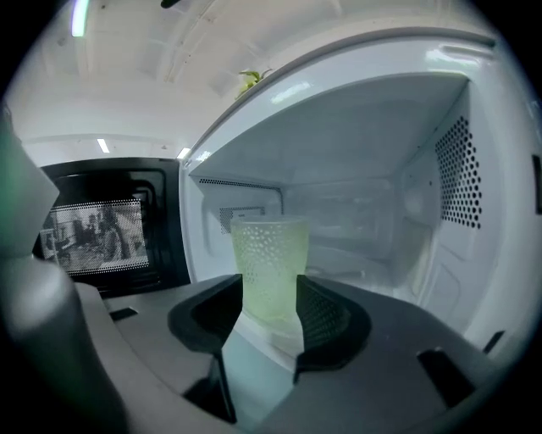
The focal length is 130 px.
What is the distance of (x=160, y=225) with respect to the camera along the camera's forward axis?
0.16 metres

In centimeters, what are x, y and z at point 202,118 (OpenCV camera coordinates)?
(-146.4, -201.0, 214.6)

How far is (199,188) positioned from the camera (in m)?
0.20

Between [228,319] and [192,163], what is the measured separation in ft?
0.63

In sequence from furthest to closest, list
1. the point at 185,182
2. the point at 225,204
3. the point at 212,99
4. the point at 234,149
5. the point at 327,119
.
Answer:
the point at 212,99 > the point at 225,204 > the point at 185,182 > the point at 234,149 > the point at 327,119

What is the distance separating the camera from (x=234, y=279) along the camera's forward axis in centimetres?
8.3

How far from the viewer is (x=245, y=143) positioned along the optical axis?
10.7 centimetres

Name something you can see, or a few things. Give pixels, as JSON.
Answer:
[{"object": "pale green dimpled cup", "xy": [269, 267]}]

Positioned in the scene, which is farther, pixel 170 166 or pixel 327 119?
pixel 170 166

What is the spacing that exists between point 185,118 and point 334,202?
3067 mm

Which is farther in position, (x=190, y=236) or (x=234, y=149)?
(x=190, y=236)

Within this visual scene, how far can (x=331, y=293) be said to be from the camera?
62 millimetres

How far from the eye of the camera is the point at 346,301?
0.173 ft

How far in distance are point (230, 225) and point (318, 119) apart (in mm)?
250

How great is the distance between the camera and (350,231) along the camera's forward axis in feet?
0.91

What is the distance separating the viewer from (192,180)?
18.5 cm

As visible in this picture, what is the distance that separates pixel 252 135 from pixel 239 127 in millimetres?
13

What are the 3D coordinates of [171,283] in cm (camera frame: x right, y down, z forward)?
(-17.1, 12.0, 16.8)
